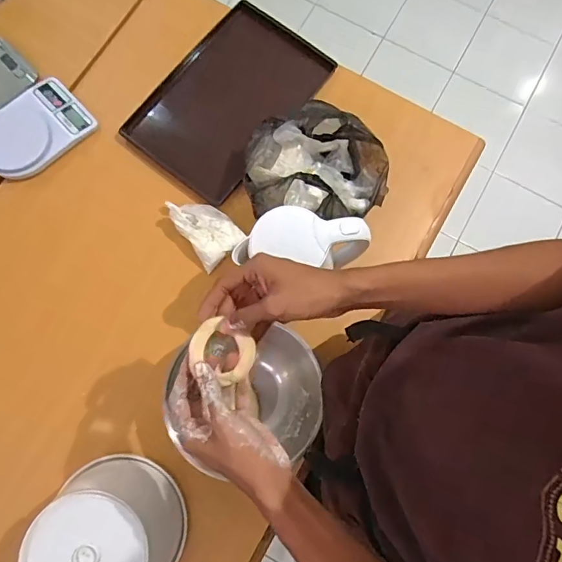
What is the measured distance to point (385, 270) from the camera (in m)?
0.432

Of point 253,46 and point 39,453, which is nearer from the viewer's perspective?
point 39,453

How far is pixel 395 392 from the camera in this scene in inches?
16.11

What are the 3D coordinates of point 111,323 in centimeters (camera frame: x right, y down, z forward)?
(-30.3, 7.7, 80.7)

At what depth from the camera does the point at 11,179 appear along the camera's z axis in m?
0.826

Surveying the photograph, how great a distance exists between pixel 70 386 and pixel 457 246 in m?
1.314

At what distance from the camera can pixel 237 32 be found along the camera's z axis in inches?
37.87

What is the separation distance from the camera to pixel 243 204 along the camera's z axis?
2.684 ft

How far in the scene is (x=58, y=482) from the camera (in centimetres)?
75.2

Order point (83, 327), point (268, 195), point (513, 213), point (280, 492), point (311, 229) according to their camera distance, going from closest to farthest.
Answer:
point (280, 492) < point (311, 229) < point (268, 195) < point (83, 327) < point (513, 213)

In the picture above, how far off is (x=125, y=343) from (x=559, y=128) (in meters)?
1.733

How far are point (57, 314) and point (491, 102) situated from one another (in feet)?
5.406

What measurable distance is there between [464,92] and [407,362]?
1587 millimetres

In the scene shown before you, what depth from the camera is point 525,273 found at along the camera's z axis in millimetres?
410

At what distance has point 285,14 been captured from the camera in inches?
71.21

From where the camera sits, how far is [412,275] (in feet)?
1.408

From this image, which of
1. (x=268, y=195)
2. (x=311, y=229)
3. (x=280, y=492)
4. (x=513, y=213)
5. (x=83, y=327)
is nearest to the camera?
(x=280, y=492)

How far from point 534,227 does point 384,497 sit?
1499 millimetres

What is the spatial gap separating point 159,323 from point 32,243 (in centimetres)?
27.8

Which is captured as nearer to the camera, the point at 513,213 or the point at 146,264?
the point at 146,264

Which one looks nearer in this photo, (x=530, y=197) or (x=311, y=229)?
(x=311, y=229)

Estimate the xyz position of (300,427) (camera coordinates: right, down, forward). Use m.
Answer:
(0.030, 0.234, 0.715)

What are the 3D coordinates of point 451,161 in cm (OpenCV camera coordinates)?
(32.0, -22.3, 84.7)
